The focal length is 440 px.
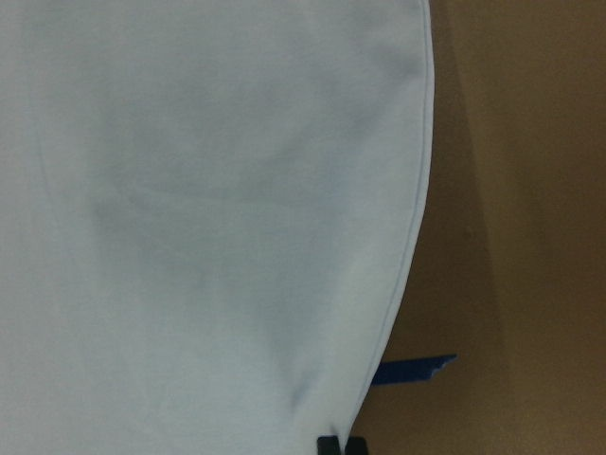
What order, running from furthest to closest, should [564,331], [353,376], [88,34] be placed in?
1. [88,34]
2. [564,331]
3. [353,376]

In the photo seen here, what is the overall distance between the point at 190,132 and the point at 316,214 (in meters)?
0.07

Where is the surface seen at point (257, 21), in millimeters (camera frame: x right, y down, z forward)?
(-22, -96, 205)

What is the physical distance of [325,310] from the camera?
0.19 m

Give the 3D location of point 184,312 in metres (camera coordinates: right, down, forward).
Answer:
(-0.057, 0.041, 0.207)

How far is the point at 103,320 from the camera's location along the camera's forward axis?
210 millimetres

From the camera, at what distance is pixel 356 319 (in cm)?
17.9

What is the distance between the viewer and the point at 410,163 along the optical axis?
197 mm

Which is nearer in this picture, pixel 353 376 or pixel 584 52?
pixel 353 376

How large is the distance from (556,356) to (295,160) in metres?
0.14

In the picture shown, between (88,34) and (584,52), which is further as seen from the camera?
(88,34)

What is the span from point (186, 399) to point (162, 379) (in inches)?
0.57

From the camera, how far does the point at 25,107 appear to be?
0.708ft

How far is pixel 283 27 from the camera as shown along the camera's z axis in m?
0.20

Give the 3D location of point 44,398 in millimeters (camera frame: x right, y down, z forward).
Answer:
(-126, 84, 212)

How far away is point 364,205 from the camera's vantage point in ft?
0.65

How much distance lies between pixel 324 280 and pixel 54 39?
177 mm

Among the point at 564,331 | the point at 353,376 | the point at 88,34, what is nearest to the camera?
the point at 353,376

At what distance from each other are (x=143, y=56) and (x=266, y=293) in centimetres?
12.7

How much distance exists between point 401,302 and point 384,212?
41 mm

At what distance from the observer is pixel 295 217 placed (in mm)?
202

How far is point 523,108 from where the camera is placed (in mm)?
194
